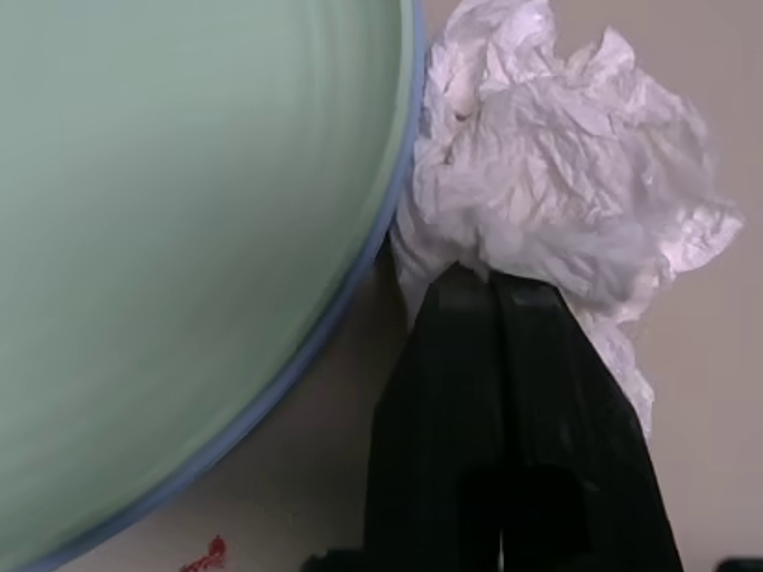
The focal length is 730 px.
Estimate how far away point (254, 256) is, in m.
0.141
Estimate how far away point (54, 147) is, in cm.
15.3
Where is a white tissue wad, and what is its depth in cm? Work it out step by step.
Pixel: (565, 171)
Edge pixels: (418, 125), (703, 263)
Span in the image = √((703 − 418)² + (263 − 125)²) = 317 px
True span ≈ 5.1 cm
Distance = focal length × true span / span in the image = 730 × 5.1 / 317 = 11.7 cm
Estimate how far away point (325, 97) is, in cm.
15.0
